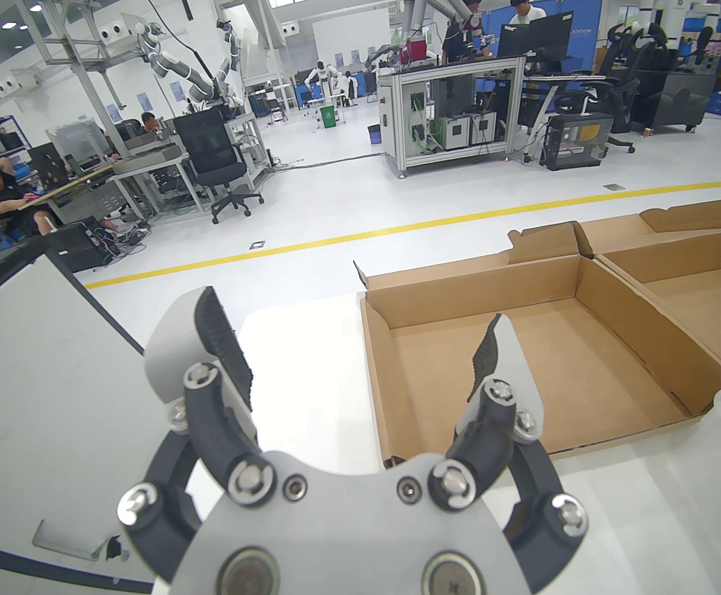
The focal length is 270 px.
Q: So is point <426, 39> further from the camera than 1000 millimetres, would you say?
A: Yes
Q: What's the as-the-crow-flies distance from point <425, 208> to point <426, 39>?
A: 163.4 centimetres
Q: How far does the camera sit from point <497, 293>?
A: 38.7 centimetres
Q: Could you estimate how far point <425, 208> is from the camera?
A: 226.8 centimetres
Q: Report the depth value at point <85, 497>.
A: 37.7 centimetres
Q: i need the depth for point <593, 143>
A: 236.9 centimetres
